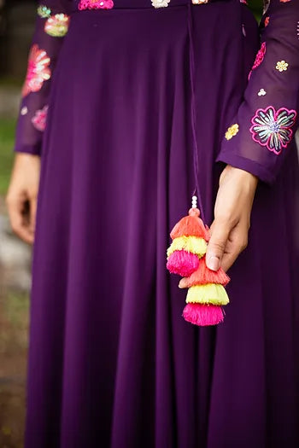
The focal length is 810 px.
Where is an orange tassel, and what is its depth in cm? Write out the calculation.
Location: (204, 276)
Edges: (180, 280), (225, 274)
Size in pixels = √((225 − 180)² + (280 − 274)²) = 45 px
Real size ≈ 7.5 cm
Depth = focal length × real size / size in pixels = 810 × 7.5 / 45 = 135.0 cm
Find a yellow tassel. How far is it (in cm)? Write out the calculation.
Location: (208, 294)
Edges: (187, 293), (227, 295)
Size in pixels = √((227 − 187)² + (295 − 293)²) = 40 px
Real size ≈ 6.6 cm
Depth = focal length × real size / size in pixels = 810 × 6.6 / 40 = 133.7 cm
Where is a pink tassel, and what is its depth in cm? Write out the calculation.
Location: (203, 314)
Edges: (183, 312), (223, 316)
Size in pixels = √((223 − 183)² + (316 − 312)²) = 40 px
Real size ≈ 6.7 cm
Depth = focal length × real size / size in pixels = 810 × 6.7 / 40 = 135.7 cm
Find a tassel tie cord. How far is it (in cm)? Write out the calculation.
Location: (197, 243)
Edges: (190, 2), (200, 325)
Size in pixels = √((200 − 190)² + (325 − 2)²) = 323 px
Real size ≈ 53.3 cm
Depth = focal length × real size / size in pixels = 810 × 53.3 / 323 = 133.7 cm
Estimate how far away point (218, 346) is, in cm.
146.3
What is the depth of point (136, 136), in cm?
147.3
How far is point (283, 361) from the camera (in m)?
1.519
